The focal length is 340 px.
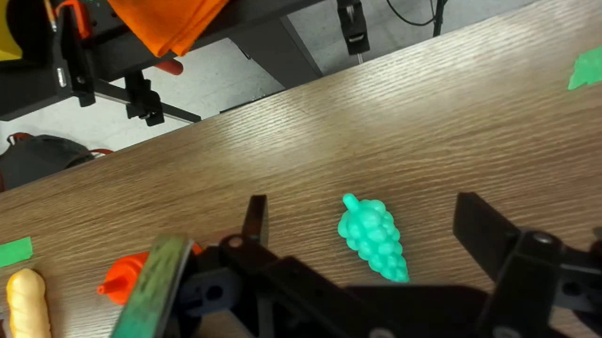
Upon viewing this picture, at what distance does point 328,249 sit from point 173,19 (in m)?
0.256

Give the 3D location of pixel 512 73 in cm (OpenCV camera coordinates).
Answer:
(18.0, -8.3, 29.4)

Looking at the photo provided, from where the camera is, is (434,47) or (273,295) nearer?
(273,295)

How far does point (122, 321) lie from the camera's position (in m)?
0.081

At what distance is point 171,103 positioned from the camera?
1165 mm

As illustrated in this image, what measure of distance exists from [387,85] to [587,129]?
165 mm

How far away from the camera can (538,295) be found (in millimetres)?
83

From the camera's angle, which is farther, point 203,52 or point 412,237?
point 203,52

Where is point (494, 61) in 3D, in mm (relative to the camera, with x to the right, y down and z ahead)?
(165, -94, 297)

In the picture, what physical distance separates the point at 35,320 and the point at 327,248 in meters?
0.312

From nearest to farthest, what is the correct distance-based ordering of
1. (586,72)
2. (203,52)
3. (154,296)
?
(154,296) < (586,72) < (203,52)

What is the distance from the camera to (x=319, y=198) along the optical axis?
1.043ft

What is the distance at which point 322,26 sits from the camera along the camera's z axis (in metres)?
1.052

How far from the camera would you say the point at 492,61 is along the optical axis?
0.297 meters

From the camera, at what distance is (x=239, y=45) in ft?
1.744

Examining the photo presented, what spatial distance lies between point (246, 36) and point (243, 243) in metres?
0.460

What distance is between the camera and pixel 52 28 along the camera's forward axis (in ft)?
1.224

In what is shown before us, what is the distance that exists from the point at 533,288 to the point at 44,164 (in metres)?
1.377

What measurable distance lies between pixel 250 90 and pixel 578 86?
929 mm

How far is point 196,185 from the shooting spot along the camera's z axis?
337 mm

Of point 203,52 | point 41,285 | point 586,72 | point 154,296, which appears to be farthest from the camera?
point 203,52

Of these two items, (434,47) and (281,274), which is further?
(434,47)

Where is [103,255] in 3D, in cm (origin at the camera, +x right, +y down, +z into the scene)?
(-20.7, 8.9, 36.0)
